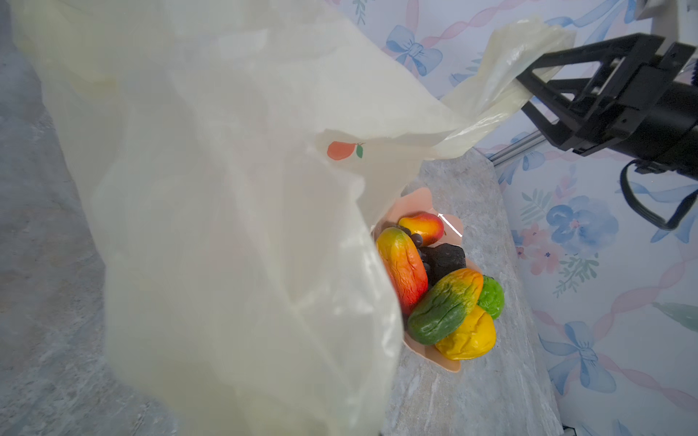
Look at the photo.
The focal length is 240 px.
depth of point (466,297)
Roughly 29.1 cm
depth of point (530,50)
Roughly 21.9 cm
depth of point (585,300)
Roughly 61.7 cm
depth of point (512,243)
Roughly 72.5 cm
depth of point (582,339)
Roughly 60.6 cm
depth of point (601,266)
Roughly 60.9 cm
